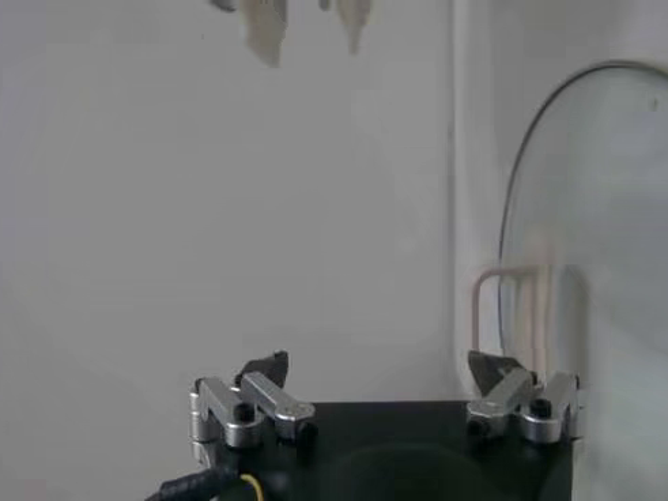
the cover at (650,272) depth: 23 cm
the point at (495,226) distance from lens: 44 cm
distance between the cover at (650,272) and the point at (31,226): 74 cm
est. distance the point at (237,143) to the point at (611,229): 49 cm
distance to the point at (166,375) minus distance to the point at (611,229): 43 cm
